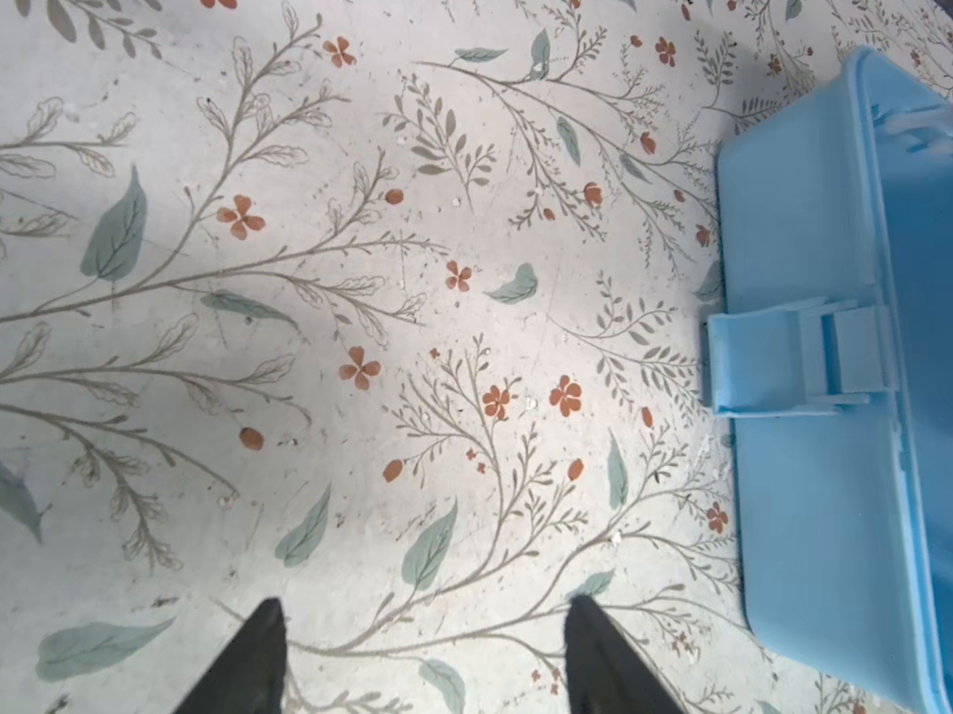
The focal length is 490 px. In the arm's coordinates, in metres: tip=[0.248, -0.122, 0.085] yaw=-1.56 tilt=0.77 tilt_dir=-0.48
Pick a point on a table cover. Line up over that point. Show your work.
Table cover: pixel (254, 288)
Going straight down, the gripper lands at: (326, 555)
Error right in the picture ≈ -0.028 m
Error up in the picture ≈ 0.081 m
Picture right, in the arm's axes = (cos(yaw), sin(yaw)) = (cos(-1.56), sin(-1.56)) = (0.011, -1.000)
Picture up, in the arm's axes = (-sin(yaw), cos(yaw)) = (1.000, 0.011)
Move = error right × picture right + error up × picture up = -0.028 × (0.011, -1.000) + 0.081 × (1.000, 0.011) = (0.081, 0.029) m
Target = tip + move = (0.248, -0.122) + (0.081, 0.029) = (0.329, -0.093) m
Distance to move = √(0.081² + 0.029²) = 0.086 m
Already lined up (within 0.02 m)? 0.086 ≥ 0.02, so no
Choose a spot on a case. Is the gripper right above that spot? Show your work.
Case: pixel (820, 513)
Going straight down, the gripper lands at: (326, 555)
Error right in the picture ≈ 0.202 m
Error up in the picture ≈ 0.005 m
Picture right, in the arm's axes = (cos(yaw), sin(yaw)) = (cos(-1.56), sin(-1.56)) = (0.011, -1.000)
Picture up, in the arm's axes = (-sin(yaw), cos(yaw)) = (1.000, 0.011)
Move = error right × picture right + error up × picture up = 0.202 × (0.011, -1.000) + 0.005 × (1.000, 0.011) = (0.007, -0.202) m
Target = tip + move = (0.248, -0.122) + (0.007, -0.202) = (0.255, -0.324) m
Distance to move = √(0.007² + (-0.202)²) = 0.202 m
Lined up (within 0.02 m)? 0.202 ≥ 0.02, so no
